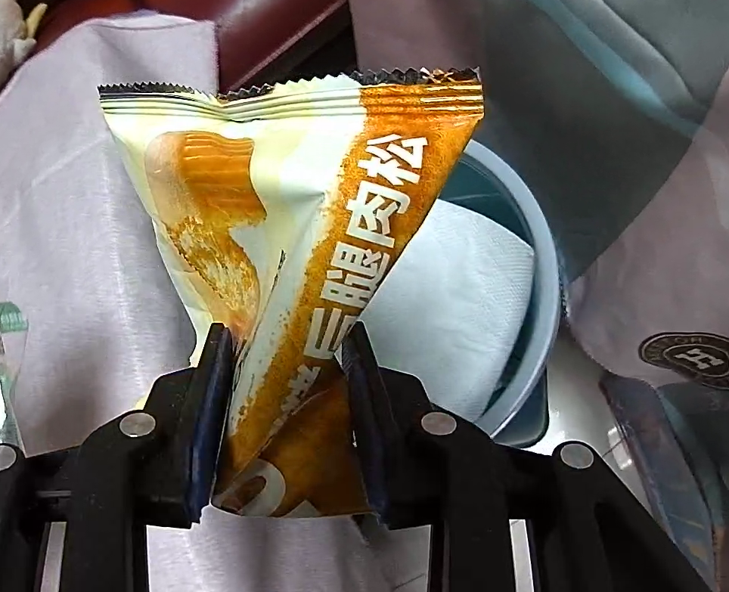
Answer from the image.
**Question:** Depth reading at point (259, 487)?
**Answer:** about 3.8 in

**Question:** What's the distance between point (571, 380) and point (411, 577)?
**Answer:** about 14.2 in

**Question:** Tell me the distance between the camera and point (192, 13).
**Answer:** about 18.3 in

**Question:** Point (605, 178) is how far from the camera?
**Answer:** about 9.2 in

**Question:** How far is point (192, 13) located from point (355, 217)?
**Answer:** about 21.5 in

**Question:** Given 10 in, is point (411, 577) nearer the camera than that? Answer yes or no.
**Answer:** no

